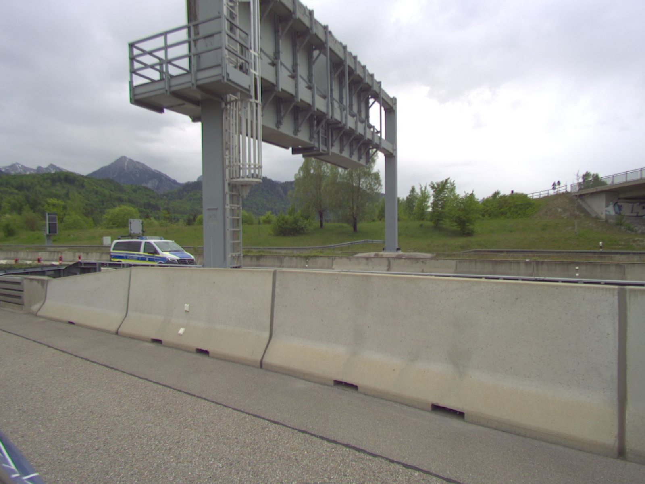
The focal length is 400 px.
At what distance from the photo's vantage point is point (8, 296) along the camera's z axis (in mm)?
10741

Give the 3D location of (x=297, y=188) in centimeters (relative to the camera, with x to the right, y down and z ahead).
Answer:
(-371, -784, 5989)

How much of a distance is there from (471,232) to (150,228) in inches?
2323

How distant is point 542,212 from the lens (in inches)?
2230

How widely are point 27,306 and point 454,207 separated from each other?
47.4m

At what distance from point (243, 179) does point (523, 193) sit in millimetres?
62622

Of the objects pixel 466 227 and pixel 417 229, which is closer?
pixel 466 227

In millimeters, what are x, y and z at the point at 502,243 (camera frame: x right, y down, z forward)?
(18280, 144, 41135)

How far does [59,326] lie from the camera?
7779 mm

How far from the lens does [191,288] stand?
5.96 meters

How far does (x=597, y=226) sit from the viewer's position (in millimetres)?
49515

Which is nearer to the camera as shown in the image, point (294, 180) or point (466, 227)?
point (466, 227)

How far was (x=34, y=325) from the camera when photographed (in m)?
7.87

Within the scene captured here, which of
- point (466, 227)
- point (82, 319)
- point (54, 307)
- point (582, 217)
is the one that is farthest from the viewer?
point (582, 217)

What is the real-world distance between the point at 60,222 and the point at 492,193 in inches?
3004

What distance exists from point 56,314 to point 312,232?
49.5 meters

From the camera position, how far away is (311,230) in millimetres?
54076

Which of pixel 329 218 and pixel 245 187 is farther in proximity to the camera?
pixel 329 218

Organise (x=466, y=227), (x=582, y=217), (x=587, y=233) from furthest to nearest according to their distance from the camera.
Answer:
(x=582, y=217) → (x=466, y=227) → (x=587, y=233)

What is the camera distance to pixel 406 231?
173 feet

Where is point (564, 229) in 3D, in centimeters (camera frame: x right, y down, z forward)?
(2969, -151, 4977)

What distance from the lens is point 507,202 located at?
59295 mm

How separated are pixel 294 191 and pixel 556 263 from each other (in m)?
42.7
